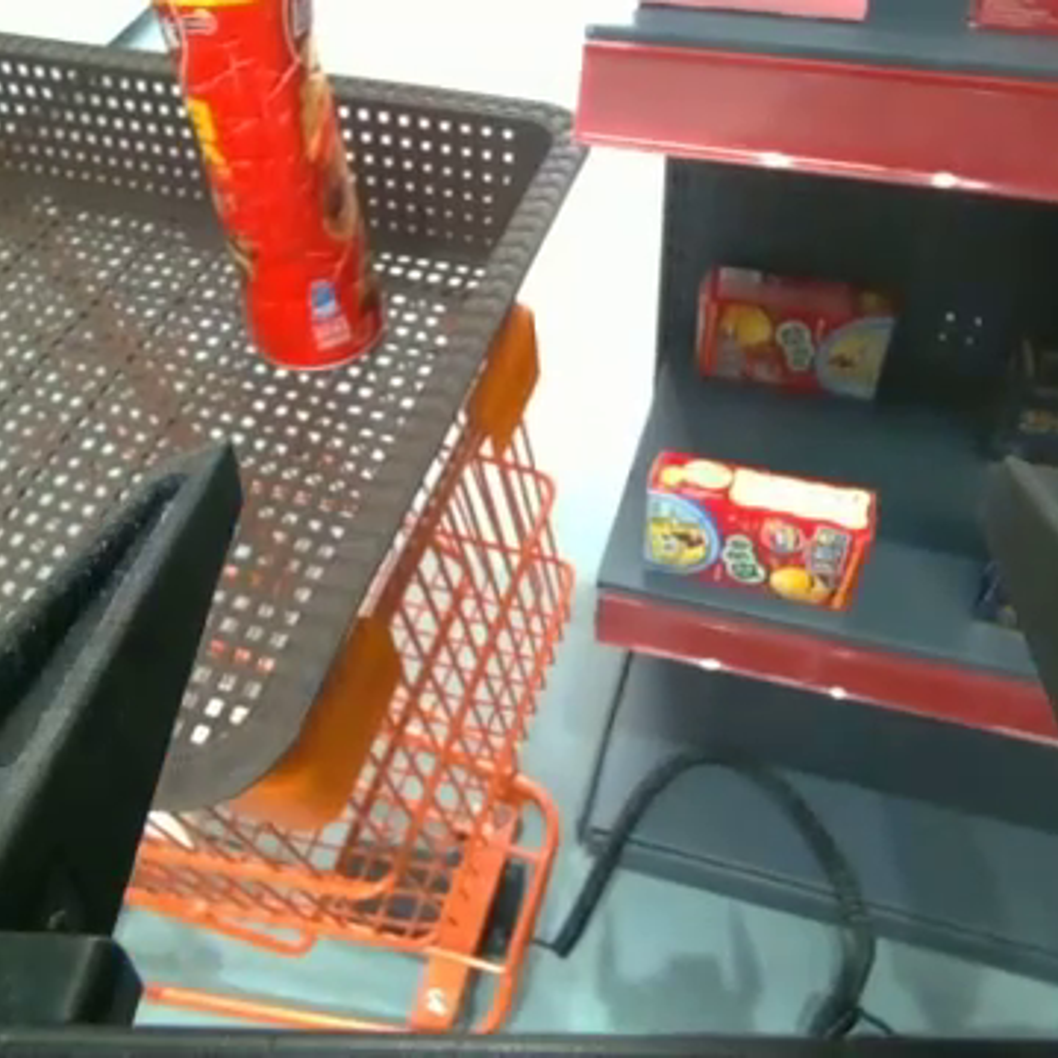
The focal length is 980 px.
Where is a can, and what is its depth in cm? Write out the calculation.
Position in the image: (257, 92)
Endpoints: (213, 193), (346, 154)
Span in the image = sqrt((346 - 213)**2 + (193 - 154)**2) = 139 px
True span ~ 5.2 cm
Distance = focal length * true span / span in the image = 980 * 5.2 / 139 = 36.7 cm
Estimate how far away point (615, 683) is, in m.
1.040
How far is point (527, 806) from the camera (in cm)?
95.8
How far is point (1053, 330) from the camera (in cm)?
70.3
